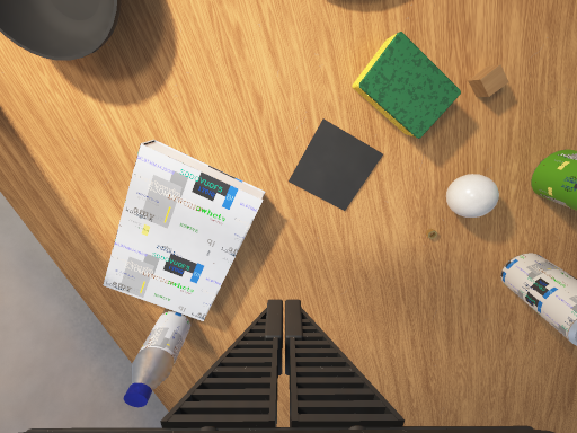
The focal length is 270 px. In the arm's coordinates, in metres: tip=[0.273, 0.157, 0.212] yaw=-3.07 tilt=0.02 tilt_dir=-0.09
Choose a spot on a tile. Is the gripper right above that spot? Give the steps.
Tile: at (335, 165)
Spot straight below the gripper: (288, 166)
Gap right in the image ≈ 0.062 m
Gap up in the image ≈ 0.004 m
Image right, in the arm's axes = (cos(yaw), sin(yaw)) = (cos(-3.07), sin(-3.07)) = (-0.997, -0.072)
Image up, in the arm's axes = (-sin(yaw), cos(yaw)) = (0.072, -0.997)
Move = gap right × image right + gap up × image up = 0.062 × (-0.997, -0.072) + 0.004 × (0.072, -0.997) = (-0.062, -0.008) m
Goal = tip + move = (0.273, 0.157) + (-0.062, -0.008) = (0.211, 0.149) m
Distance to move = √((-0.062)² + (-0.008)²) = 0.063 m
Lined up (within 0.02 m)? 0.063 ≥ 0.02, so no
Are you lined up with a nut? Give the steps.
Nut: at (432, 236)
Spot straight below the gripper: (288, 166)
Gap right in the image ≈ 0.216 m
Gap up in the image ≈ -0.102 m
Image right, in the arm's axes = (cos(yaw), sin(yaw)) = (cos(-3.07), sin(-3.07)) = (-0.997, -0.072)
Image up, in the arm's axes = (-sin(yaw), cos(yaw)) = (0.072, -0.997)
Move = gap right × image right + gap up × image up = 0.216 × (-0.997, -0.072) + (-0.102) × (0.072, -0.997) = (-0.223, 0.086) m
Goal = tip + move = (0.273, 0.157) + (-0.223, 0.086) = (0.050, 0.243) m
Distance to move = √((-0.223)² + 0.086²) = 0.239 m
Lined up (within 0.02 m)? 0.239 ≥ 0.02, so no
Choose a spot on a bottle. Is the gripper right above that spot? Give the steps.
Bottle: at (157, 356)
Spot straight below the gripper: (288, 166)
Gap right in the image ≈ -0.181 m
Gap up in the image ≈ -0.249 m
Image right, in the arm's axes = (cos(yaw), sin(yaw)) = (cos(-3.07), sin(-3.07)) = (-0.997, -0.072)
Image up, in the arm's axes = (-sin(yaw), cos(yaw)) = (0.072, -0.997)
Move = gap right × image right + gap up × image up = -0.181 × (-0.997, -0.072) + (-0.249) × (0.072, -0.997) = (0.163, 0.261) m
Goal = tip + move = (0.273, 0.157) + (0.163, 0.261) = (0.436, 0.418) m
Distance to move = √(0.163² + 0.261²) = 0.308 m
Lined up (within 0.02 m)? 0.308 ≥ 0.02, so no
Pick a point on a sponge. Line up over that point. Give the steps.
Sponge: at (406, 86)
Spot straight below the gripper: (288, 166)
Gap right in the image ≈ 0.125 m
Gap up in the image ≈ 0.098 m
Image right, in the arm's axes = (cos(yaw), sin(yaw)) = (cos(-3.07), sin(-3.07)) = (-0.997, -0.072)
Image up, in the arm's axes = (-sin(yaw), cos(yaw)) = (0.072, -0.997)
Move = gap right × image right + gap up × image up = 0.125 × (-0.997, -0.072) + 0.098 × (0.072, -0.997) = (-0.118, -0.107) m
Goal = tip + move = (0.273, 0.157) + (-0.118, -0.107) = (0.155, 0.050) m
Distance to move = √((-0.118)² + (-0.107)²) = 0.159 m
Lined up already (within 0.02 m)? 0.159 ≥ 0.02, so no
